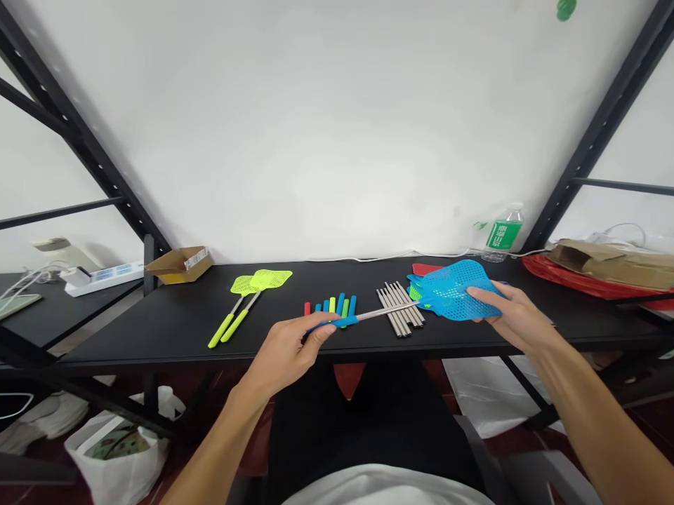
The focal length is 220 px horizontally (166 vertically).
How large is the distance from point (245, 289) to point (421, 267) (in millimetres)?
492

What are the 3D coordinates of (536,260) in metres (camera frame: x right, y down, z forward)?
(0.549, 0.028, 0.582)

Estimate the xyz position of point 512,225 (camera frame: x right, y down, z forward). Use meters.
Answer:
(0.482, -0.097, 0.585)

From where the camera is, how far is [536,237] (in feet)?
2.182

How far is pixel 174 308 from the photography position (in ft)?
1.804

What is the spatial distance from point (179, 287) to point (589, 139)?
113.6 cm

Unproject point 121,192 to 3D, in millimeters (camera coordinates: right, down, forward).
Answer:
(-541, -202, 599)

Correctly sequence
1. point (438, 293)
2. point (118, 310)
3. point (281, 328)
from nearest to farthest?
point (281, 328), point (438, 293), point (118, 310)

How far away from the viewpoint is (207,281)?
2.192 ft

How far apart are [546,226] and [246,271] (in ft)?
3.053

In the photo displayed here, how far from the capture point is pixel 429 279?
31.7cm

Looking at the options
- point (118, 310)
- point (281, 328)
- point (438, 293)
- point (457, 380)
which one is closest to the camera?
point (281, 328)

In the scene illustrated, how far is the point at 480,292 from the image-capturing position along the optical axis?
284 mm

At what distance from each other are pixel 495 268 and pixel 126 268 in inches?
44.84

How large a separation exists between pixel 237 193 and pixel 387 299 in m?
0.574

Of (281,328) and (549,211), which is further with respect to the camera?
(549,211)

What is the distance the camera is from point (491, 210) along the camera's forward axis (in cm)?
64.2

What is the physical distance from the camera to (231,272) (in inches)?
27.95

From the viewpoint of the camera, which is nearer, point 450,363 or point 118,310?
point 118,310

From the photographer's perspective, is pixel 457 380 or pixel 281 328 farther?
pixel 457 380

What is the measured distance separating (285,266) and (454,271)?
1.766 feet

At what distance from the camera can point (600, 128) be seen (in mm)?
460

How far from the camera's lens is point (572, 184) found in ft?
1.796
